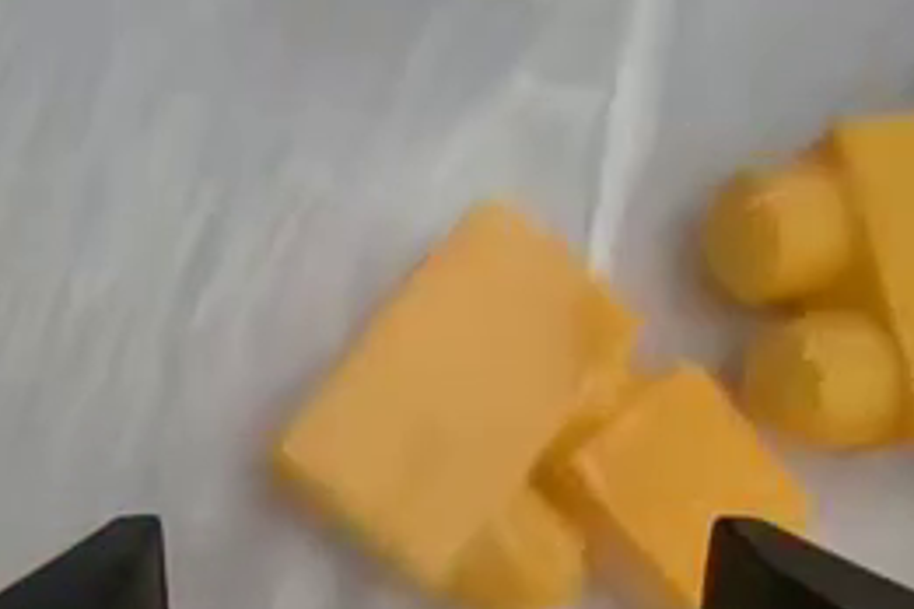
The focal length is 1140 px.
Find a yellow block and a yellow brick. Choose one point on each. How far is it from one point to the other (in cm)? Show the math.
Yellow block: at (884, 236), depth: about 21.5 cm
Yellow brick: at (495, 344), depth: about 20.0 cm
Offset across the image: about 8.0 cm
Depth offset = 21.5 - 20.0 = 1.5 cm
Total distance = sqrt(offset across the image^2 + depth offset^2) = sqrt(8.0^2 + 1.5^2) = 8.1 cm
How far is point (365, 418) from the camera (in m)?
0.20
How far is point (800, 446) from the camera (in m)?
0.24
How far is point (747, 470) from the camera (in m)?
0.20
